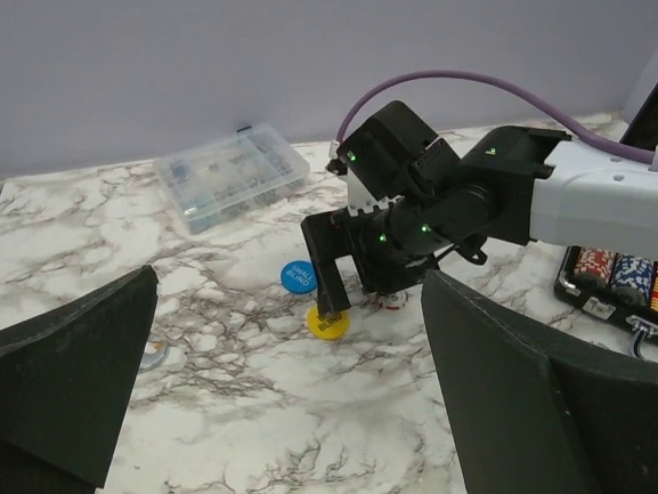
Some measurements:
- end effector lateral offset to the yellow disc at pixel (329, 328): 32 mm to the right.
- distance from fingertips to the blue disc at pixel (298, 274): 427 mm.
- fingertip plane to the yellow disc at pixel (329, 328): 162 mm.
